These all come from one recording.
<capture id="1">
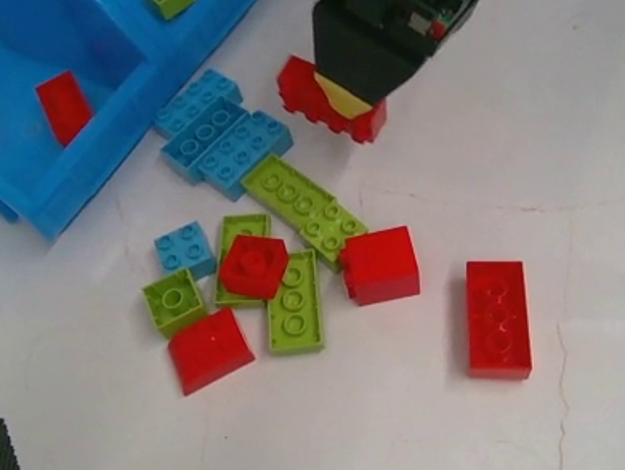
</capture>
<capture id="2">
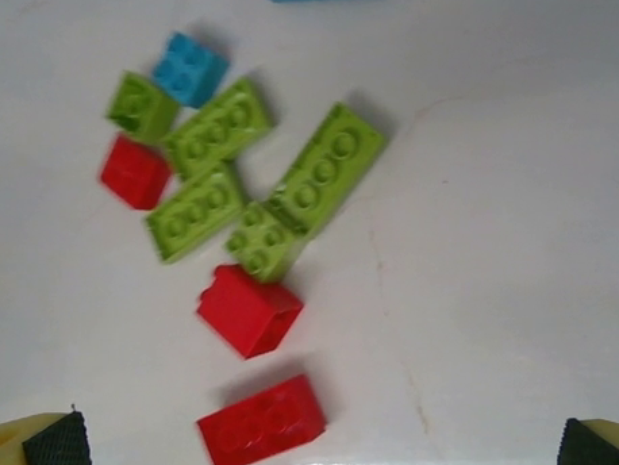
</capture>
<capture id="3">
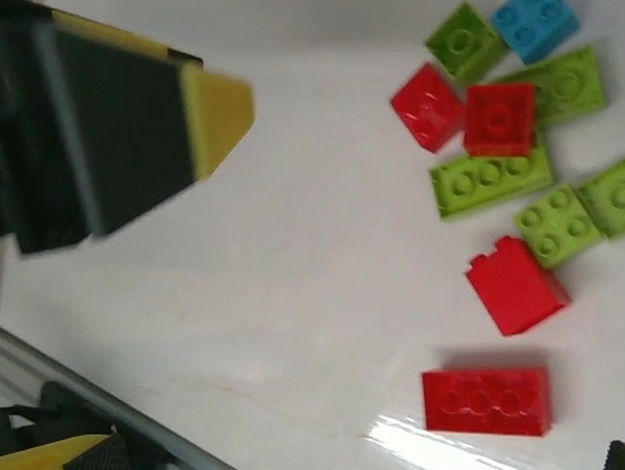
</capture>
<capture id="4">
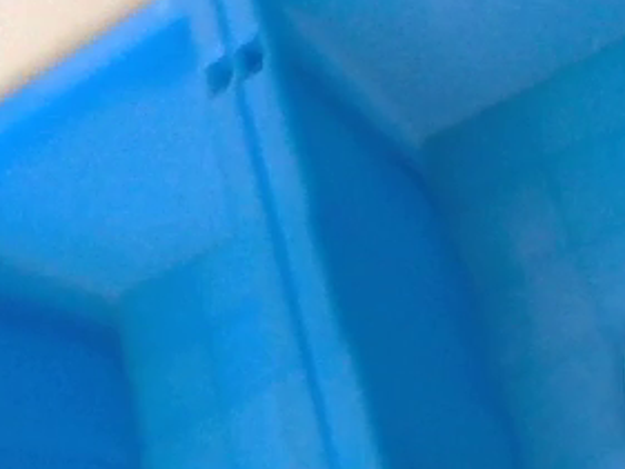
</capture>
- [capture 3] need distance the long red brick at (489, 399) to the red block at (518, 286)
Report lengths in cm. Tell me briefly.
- Around 6.1 cm.
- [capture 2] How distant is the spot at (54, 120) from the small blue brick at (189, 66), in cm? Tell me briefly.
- Looks like 13.9 cm.
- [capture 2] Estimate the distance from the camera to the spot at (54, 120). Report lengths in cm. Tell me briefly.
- It's 37.3 cm away.
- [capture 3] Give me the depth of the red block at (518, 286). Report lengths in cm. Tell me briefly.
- Maybe 25.0 cm.
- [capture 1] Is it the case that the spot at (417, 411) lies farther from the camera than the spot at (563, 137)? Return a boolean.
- false
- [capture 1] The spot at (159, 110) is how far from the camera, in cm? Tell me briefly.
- I'd estimate 47.4 cm.
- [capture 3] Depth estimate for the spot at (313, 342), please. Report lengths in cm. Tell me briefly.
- Depth: 36.2 cm.
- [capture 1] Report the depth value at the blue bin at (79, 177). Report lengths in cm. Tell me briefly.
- About 42.7 cm.
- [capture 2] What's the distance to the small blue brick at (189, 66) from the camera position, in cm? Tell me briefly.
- It's about 29.1 cm away.
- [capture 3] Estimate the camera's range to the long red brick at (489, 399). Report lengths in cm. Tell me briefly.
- It's 26.3 cm away.
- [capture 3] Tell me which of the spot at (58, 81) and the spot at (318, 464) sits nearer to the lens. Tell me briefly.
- The spot at (58, 81), it seems.
